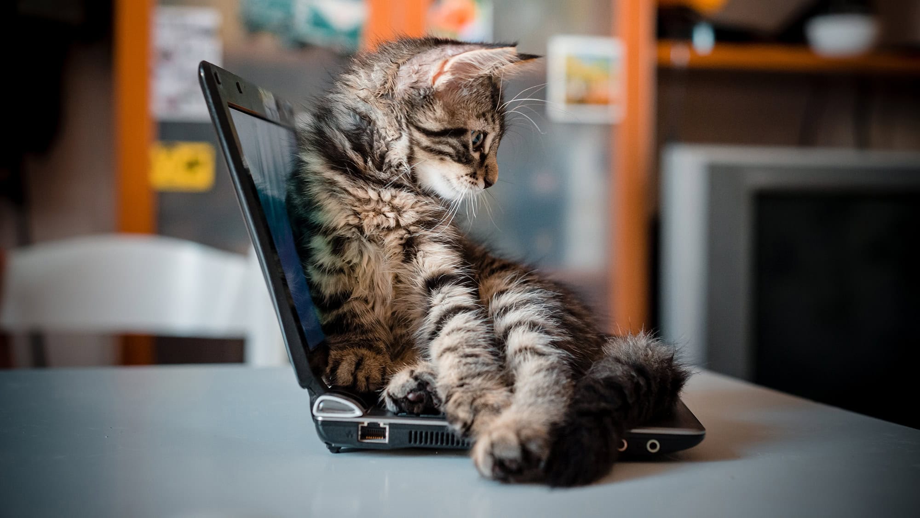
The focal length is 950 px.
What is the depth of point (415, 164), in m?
0.552
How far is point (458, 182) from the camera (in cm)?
56.9
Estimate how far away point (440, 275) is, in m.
0.531
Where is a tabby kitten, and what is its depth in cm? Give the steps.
Pixel: (451, 280)
Opposite edges: (340, 78), (579, 483)
Apparent span = sqrt((579 - 340)**2 + (483 - 78)**2) = 470 px
Real span ~ 25.9 cm
Distance = focal length * real span / apparent span = 950 * 25.9 / 470 = 52.4 cm
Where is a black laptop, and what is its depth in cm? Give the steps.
Pixel: (290, 293)
Opposite edges: (201, 61), (624, 451)
Apparent span = sqrt((624 - 201)**2 + (451 - 61)**2) = 575 px
Real span ~ 27.2 cm
Distance = focal length * real span / apparent span = 950 * 27.2 / 575 = 44.9 cm
